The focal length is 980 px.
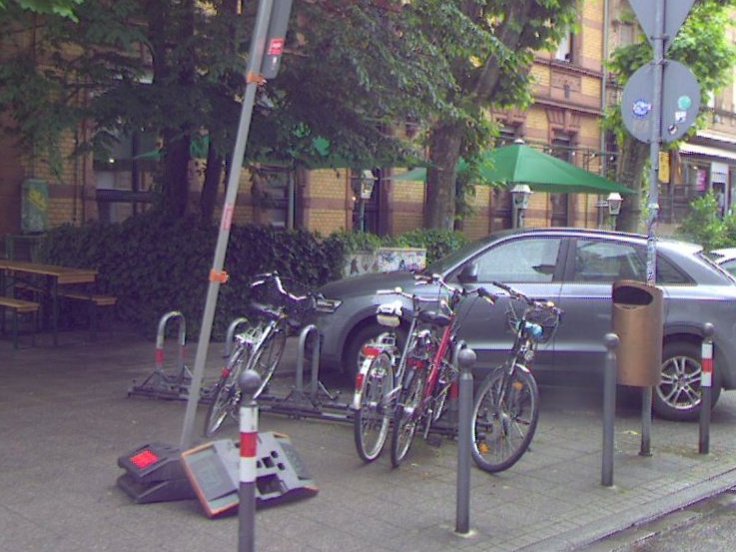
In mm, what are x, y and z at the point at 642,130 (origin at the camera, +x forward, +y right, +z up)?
(7230, 1983, 1025)

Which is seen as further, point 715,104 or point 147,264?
point 715,104

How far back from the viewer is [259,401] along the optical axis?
25.3 feet

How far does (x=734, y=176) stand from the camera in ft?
110

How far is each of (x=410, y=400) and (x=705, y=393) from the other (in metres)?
3.62

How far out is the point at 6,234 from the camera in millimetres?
13673

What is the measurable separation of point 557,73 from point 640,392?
1829 centimetres

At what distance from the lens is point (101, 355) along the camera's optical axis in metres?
9.63

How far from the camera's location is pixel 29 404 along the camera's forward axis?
7.37 meters

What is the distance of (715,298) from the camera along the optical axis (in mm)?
8720

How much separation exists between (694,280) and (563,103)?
54.0 ft

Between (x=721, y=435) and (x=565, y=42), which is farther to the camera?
(x=565, y=42)

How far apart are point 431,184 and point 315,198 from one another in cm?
285

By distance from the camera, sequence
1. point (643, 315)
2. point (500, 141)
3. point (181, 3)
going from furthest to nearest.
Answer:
point (500, 141)
point (181, 3)
point (643, 315)

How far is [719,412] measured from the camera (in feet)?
29.4

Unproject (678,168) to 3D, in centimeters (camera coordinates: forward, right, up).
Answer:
(3297, 1019, 344)

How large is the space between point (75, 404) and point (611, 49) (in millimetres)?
16717

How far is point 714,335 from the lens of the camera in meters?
8.62

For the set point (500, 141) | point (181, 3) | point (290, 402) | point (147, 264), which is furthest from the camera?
point (500, 141)

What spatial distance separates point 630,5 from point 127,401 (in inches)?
191

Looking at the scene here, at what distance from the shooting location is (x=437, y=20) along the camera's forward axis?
1188cm

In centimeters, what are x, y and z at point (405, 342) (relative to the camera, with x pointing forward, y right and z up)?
(622, 23, -40)

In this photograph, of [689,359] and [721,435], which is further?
[721,435]
